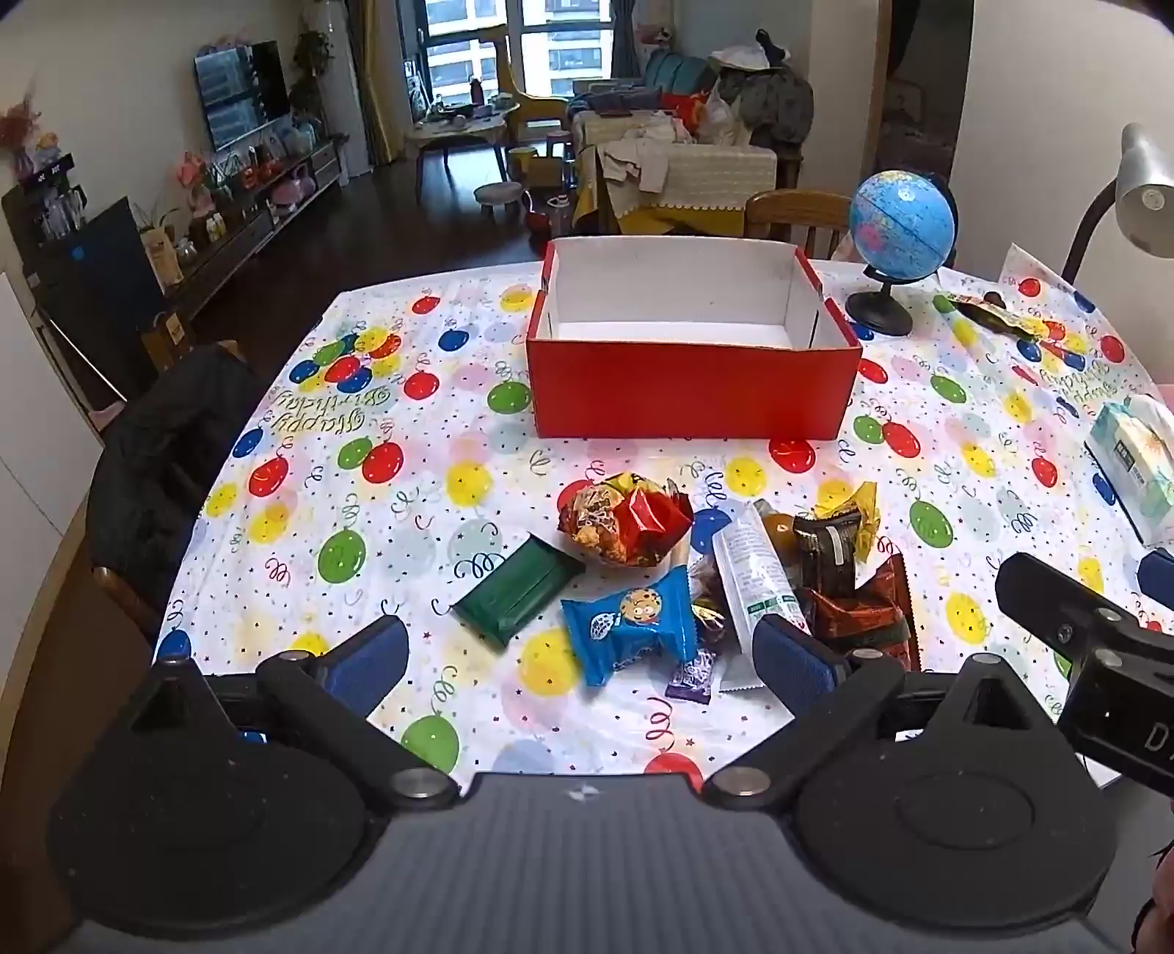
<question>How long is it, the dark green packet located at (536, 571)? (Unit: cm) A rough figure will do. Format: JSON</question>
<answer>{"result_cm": 9}</answer>
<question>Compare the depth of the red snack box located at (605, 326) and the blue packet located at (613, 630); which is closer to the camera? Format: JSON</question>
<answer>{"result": "blue packet"}</answer>
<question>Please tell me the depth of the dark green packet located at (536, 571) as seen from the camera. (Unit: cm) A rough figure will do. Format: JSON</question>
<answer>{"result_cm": 39}</answer>
